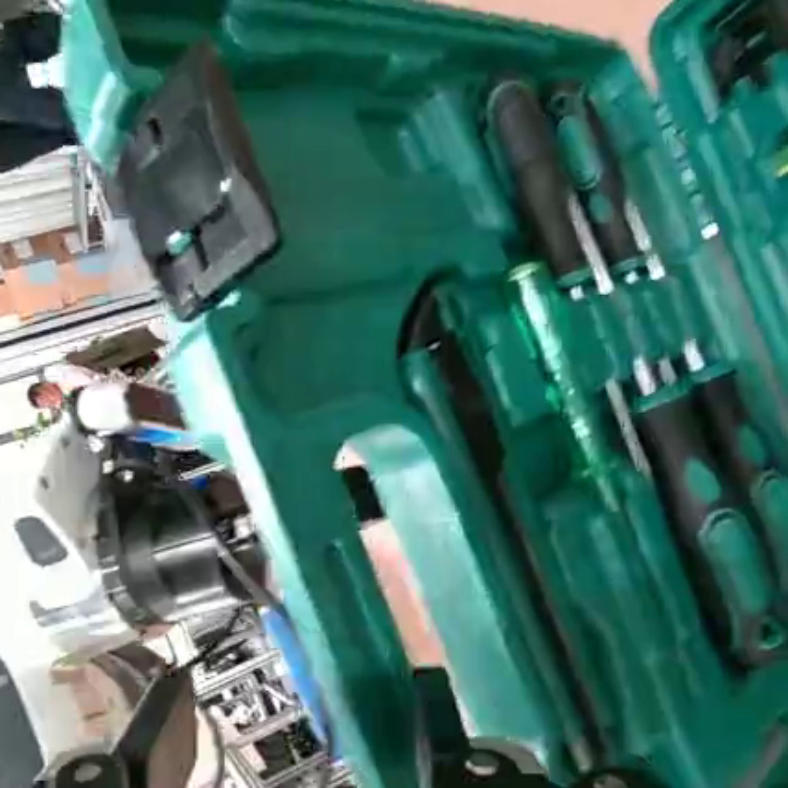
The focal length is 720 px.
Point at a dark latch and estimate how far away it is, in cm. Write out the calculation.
Location: (196, 173)
Edge pixels: (156, 91), (228, 288)
Size in the image = sqrt((228 - 156)^2 + (288 - 91)^2) = 210 px
Physical size ≈ 4.4 cm
Depth = focal length * physical size / size in the image = 720 * 4.4 / 210 = 15.1 cm
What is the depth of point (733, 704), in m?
0.225
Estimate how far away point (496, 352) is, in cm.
20.6
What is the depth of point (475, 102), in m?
0.224
